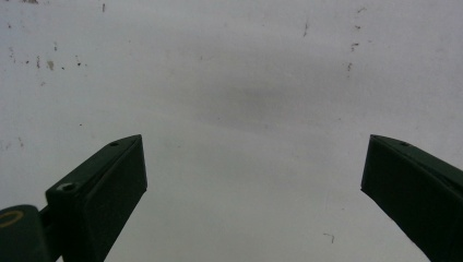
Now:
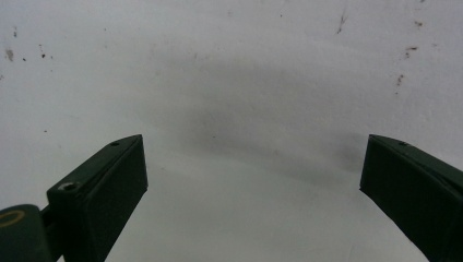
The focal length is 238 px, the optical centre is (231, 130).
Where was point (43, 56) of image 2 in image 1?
[78, 64]
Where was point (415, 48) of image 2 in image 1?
[357, 44]
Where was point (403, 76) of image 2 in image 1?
[351, 64]
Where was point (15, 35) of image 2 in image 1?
[56, 49]
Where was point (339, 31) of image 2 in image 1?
[304, 34]
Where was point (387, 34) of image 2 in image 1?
[337, 35]
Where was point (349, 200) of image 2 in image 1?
[322, 158]
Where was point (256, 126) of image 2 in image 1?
[249, 107]
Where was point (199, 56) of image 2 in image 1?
[204, 57]
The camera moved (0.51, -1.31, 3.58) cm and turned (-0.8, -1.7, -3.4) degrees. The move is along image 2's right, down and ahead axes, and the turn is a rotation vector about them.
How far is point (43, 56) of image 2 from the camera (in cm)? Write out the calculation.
In image 1: (78, 64)
Lens distortion: small
Without the rotation = (78, 64) rotated by (0.8, 1.7, 3.4) degrees = (91, 53)
Shift in x = 91 - 43 = 48 px
Pixels from centre = 91 - 231 = -140 px
Depth = (focal length · move right - pixels from centre · move ahead) / shift = (238 · 0.51 - (-140) · 3.58) / 48 = (121.38 - (-501.2)) / 48 = 622.58 / 48 = 13.0 cm
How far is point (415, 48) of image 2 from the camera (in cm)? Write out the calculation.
In image 1: (357, 44)
Lens distortion: small
Without the rotation = (357, 44) rotated by (0.8, 1.7, 3.4) degrees = (372, 47)
Shift in x = 372 - 415 = -43 px
Pixels from centre = 372 - 231 = 141 px
Depth = (focal length · move right - pixels from centre · move ahead) / shift = (238 · 0.51 - 141 · 3.58) / (-43) = (121.38 - 504.78) / (-43) = -383.4 / (-43) = 8.9 cm
